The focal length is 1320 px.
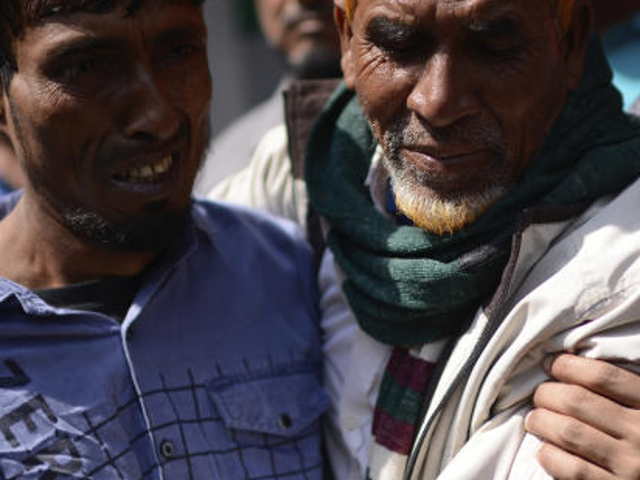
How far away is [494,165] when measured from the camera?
2248 mm

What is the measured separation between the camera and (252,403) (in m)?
2.42

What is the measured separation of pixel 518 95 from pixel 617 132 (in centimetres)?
19

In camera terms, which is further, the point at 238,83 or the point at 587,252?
the point at 238,83

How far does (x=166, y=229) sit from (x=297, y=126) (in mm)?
484

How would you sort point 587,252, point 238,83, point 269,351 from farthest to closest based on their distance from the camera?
1. point 238,83
2. point 269,351
3. point 587,252

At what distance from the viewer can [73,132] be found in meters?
2.34

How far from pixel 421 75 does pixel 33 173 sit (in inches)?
28.0

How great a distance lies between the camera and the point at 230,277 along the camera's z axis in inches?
100

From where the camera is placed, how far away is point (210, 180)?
12.9ft

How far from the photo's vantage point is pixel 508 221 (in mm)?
2210

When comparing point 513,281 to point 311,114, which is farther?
point 311,114

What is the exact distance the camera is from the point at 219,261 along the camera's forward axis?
8.39 ft

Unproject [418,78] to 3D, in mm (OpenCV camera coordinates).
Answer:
(170, -278, 2273)

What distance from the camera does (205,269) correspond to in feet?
8.32

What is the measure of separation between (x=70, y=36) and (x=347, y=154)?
571 millimetres

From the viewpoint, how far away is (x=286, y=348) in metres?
2.50

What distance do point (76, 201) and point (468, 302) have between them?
0.71m

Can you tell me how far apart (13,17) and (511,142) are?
2.90ft

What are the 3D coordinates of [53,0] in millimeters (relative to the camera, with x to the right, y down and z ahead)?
(-445, -402, 2291)

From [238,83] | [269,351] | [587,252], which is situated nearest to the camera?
[587,252]

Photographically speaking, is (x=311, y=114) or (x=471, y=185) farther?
(x=311, y=114)

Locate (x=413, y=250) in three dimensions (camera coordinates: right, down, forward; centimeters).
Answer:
(16, 2, 227)
